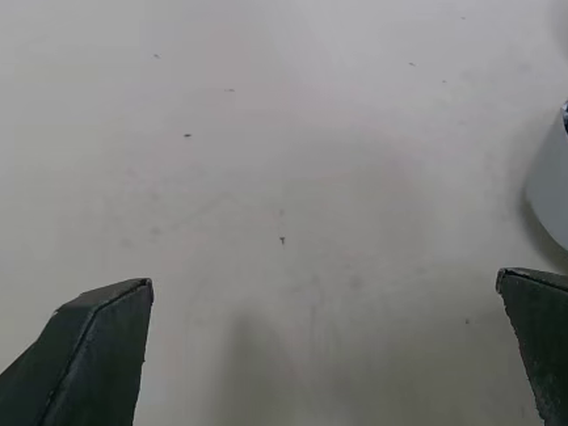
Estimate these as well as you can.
**Say how far the spot at x=113, y=319 is from the spot at x=429, y=233. In millimeters, please. No need to be exact. Format: JSON**
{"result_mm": 118}

**Say how far the spot at x=284, y=338 is from the spot at x=13, y=412. In millimeters, please. No need to be exact. Format: JSON**
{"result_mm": 100}

**Say how far the spot at x=332, y=251 is from the spot at x=308, y=285. In millimeters, please. No need to be exact. Format: JSON**
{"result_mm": 14}

**Has the spot at x=429, y=233 got more than 300 millimetres of space between it and the camera? Format: JSON**
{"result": false}

**Depth-wise, the spot at x=332, y=251 or the spot at x=113, y=319: which comes first? Format: JSON**
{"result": "spot at x=113, y=319"}

